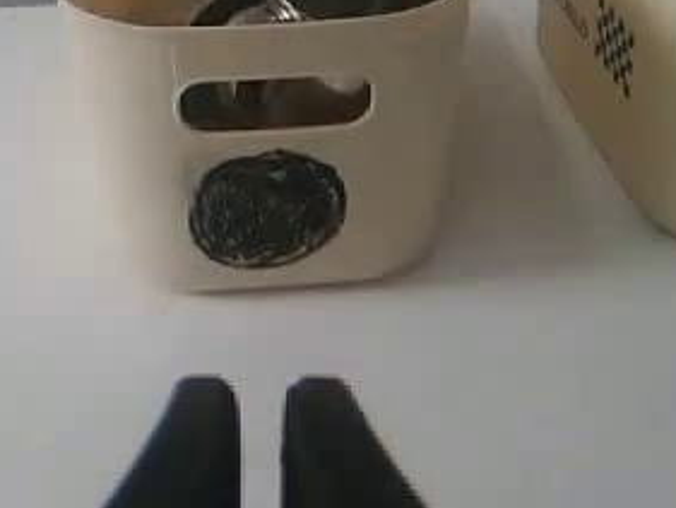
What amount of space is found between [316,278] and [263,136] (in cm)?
8.6

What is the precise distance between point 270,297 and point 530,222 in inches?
5.35

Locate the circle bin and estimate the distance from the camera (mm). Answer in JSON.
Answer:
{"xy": [261, 104], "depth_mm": 477}

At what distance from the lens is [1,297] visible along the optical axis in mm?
535

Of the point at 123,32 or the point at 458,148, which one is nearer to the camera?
the point at 123,32

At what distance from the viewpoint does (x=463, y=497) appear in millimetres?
454

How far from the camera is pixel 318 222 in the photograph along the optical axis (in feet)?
1.662

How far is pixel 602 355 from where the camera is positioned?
514 mm

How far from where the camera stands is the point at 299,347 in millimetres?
513

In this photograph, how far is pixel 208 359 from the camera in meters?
0.506

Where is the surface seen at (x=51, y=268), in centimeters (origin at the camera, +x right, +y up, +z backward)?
(-13.5, -0.7, -55.2)

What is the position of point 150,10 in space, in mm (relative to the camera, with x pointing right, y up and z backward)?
(-109, 141, -674)

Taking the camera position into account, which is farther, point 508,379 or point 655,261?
point 655,261

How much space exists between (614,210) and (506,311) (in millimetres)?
96

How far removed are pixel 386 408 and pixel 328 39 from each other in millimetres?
151

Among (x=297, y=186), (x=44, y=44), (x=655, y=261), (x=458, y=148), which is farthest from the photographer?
(x=44, y=44)

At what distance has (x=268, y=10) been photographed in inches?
18.35

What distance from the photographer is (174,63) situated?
441 mm
